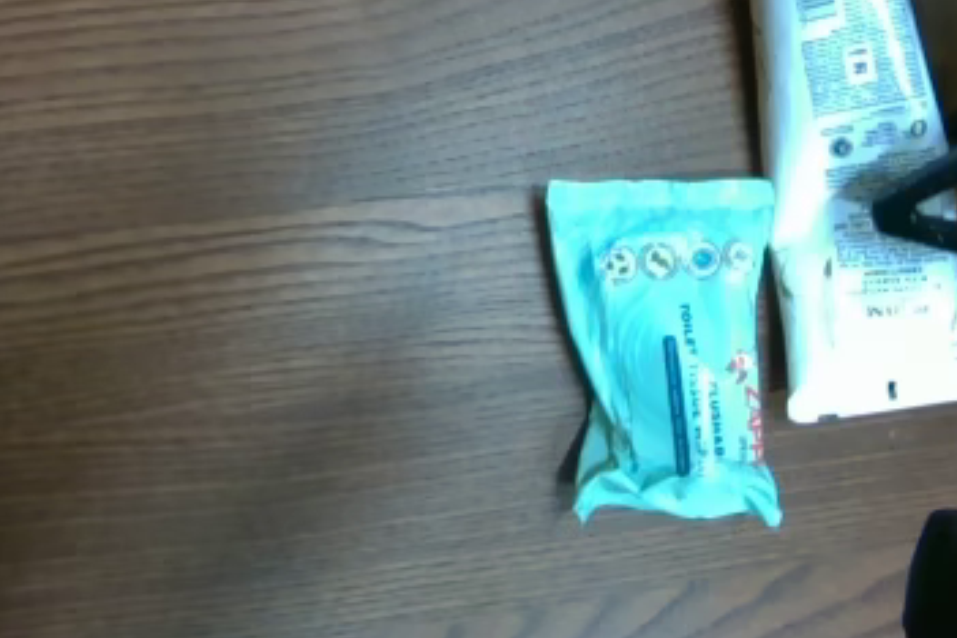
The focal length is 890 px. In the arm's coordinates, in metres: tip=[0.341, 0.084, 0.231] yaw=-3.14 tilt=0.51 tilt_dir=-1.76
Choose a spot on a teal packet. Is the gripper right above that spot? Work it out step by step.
Teal packet: pixel (658, 241)
Going straight down, the gripper lands at: (356, 363)
Error right in the image: about 0.109 m
Error up in the image: about 0.047 m
Image right, in the arm's axes = (cos(yaw), sin(yaw)) = (cos(-3.14), sin(-3.14)) = (-1.000, -0.002)
Image up, in the arm's axes = (-sin(yaw), cos(yaw)) = (0.002, -1.000)
Move = error right * image right + error up * image up = 0.109 * (-1.000, -0.002) + 0.047 * (0.002, -1.000) = (-0.109, -0.047) m
Target = tip + move = (0.341, 0.084) + (-0.109, -0.047) = (0.232, 0.037) m
Length of the move = sqrt((-0.109)^2 + (-0.047)^2) = 0.119 m
Lined up (within 0.02 m)? 0.119 >= 0.02, so no
